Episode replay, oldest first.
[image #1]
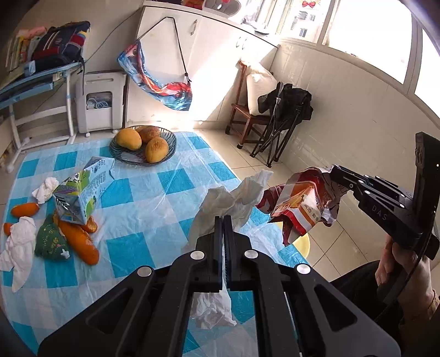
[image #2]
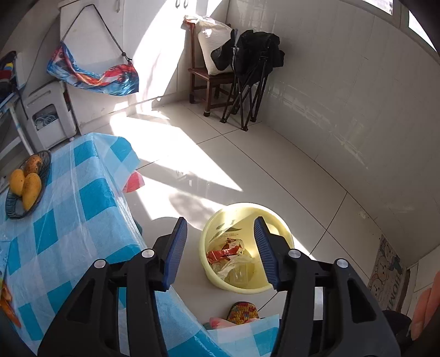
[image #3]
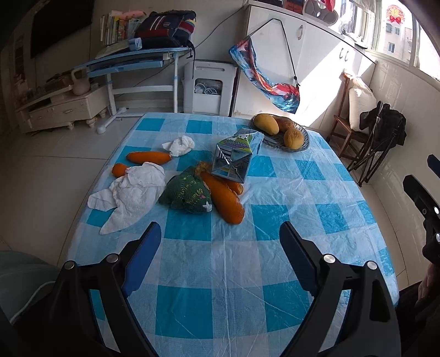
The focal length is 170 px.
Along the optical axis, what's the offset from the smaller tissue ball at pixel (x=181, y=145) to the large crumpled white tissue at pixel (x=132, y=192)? Approximately -8.6cm.
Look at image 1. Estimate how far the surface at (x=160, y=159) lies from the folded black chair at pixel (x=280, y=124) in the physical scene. Straight line: 98.0cm.
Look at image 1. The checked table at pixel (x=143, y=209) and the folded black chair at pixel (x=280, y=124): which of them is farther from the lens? The folded black chair, I'd say.
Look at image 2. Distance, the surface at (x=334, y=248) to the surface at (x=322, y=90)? Just about 82.8cm.
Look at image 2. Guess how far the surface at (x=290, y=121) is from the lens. It's roughly 100.6cm from the lens.
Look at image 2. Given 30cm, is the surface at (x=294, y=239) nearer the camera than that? no
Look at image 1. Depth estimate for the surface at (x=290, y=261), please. I'd say 22.3cm.
